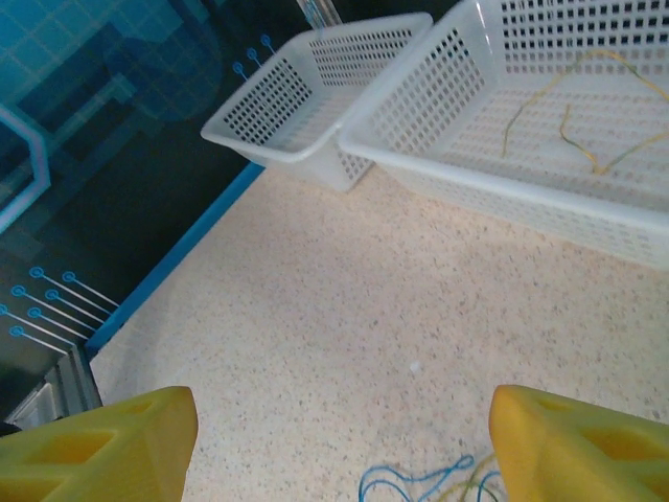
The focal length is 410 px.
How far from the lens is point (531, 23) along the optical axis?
0.443 m

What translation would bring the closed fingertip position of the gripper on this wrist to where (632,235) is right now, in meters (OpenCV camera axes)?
(0.190, -0.047, 0.168)

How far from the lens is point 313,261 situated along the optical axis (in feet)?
1.651

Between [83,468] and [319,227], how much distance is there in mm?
481

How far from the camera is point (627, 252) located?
292 mm

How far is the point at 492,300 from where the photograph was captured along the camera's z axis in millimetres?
354

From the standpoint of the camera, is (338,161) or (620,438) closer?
(620,438)

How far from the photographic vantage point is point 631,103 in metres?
0.391

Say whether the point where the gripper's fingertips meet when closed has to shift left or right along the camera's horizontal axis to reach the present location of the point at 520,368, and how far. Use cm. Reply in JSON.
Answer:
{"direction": "right", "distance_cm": 13.9}

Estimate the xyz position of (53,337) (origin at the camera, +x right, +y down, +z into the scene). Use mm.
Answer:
(-462, 134, 663)

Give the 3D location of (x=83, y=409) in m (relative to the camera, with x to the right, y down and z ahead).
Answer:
(-0.351, 0.214, 0.562)

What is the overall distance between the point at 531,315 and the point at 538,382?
2.18 inches

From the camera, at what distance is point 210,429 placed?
1.408 feet

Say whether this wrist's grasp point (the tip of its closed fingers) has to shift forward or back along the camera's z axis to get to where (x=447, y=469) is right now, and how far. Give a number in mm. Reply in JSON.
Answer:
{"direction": "forward", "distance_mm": 200}

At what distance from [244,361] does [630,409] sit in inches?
14.07

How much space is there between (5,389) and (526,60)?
2.906 ft

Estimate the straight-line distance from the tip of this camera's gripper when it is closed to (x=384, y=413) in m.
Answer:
0.272

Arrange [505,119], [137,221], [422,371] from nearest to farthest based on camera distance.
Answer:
[422,371] → [505,119] → [137,221]

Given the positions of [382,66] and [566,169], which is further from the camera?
[382,66]

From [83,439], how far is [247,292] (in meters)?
0.468

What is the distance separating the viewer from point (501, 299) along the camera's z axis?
350mm

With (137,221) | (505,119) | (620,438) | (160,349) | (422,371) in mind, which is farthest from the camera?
(137,221)

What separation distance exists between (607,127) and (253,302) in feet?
1.401

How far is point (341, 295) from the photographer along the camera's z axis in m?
0.447

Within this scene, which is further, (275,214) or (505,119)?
(275,214)

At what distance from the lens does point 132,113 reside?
63.2 centimetres

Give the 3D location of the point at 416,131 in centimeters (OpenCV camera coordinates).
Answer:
(9.4, -14.5, 47.6)
